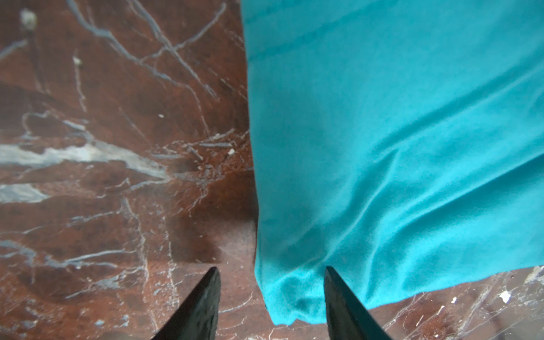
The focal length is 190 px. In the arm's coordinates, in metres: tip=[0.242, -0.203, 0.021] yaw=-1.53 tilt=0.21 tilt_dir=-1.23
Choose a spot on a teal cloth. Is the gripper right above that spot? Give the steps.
Teal cloth: at (397, 97)
Spot straight below the gripper: (266, 268)
Error right in the image ≈ 0.049 m
Error up in the image ≈ 0.078 m
Image right, in the arm's axes = (cos(yaw), sin(yaw)) = (cos(-1.53), sin(-1.53)) = (0.041, -0.999)
Image up, in the arm's axes = (-sin(yaw), cos(yaw)) = (0.999, 0.041)
Move = error right × image right + error up × image up = 0.049 × (0.041, -0.999) + 0.078 × (0.999, 0.041) = (0.080, -0.046) m
New position = tip + move = (0.242, -0.203) + (0.080, -0.046) = (0.322, -0.249) m
Length of the move = √(0.080² + (-0.046)²) = 0.092 m
Lined up (within 0.02 m)? 0.092 ≥ 0.02, so no
